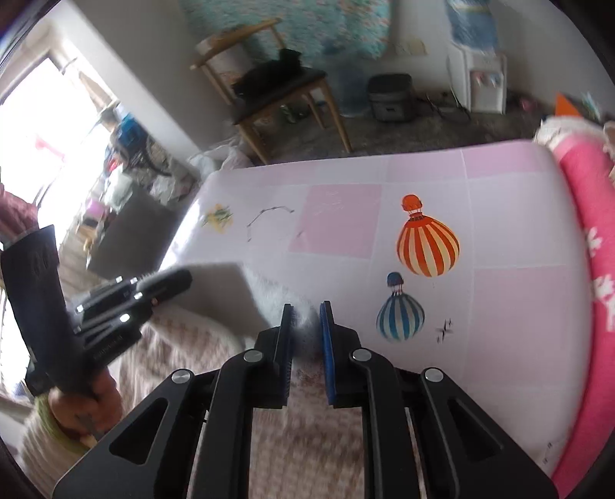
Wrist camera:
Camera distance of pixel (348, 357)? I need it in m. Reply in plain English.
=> The camera sees pixel (348, 357) at a depth of 0.080 meters.
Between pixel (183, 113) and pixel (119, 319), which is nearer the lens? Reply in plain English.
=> Between pixel (119, 319) and pixel (183, 113), the lens is nearest to pixel (119, 319).
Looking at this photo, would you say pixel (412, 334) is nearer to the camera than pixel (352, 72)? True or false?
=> true
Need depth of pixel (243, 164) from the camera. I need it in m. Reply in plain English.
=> Pixel (243, 164) appears at a camera distance of 1.193 meters.
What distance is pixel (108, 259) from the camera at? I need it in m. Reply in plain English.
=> Pixel (108, 259) appears at a camera distance of 1.006 meters.
